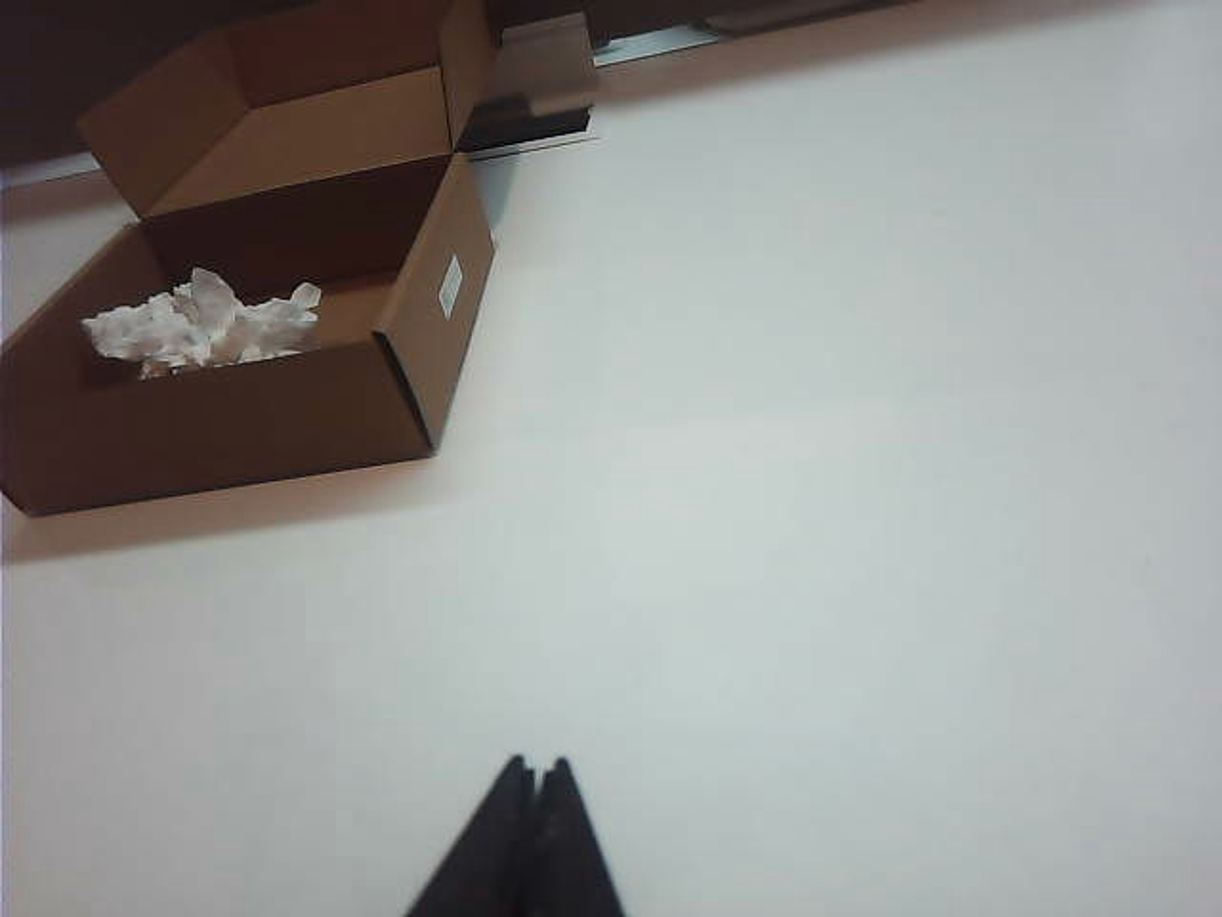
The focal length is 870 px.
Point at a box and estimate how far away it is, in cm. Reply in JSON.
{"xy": [281, 153], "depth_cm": 53.6}
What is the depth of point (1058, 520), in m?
0.274
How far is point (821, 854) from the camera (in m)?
0.214
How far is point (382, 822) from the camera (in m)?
0.246
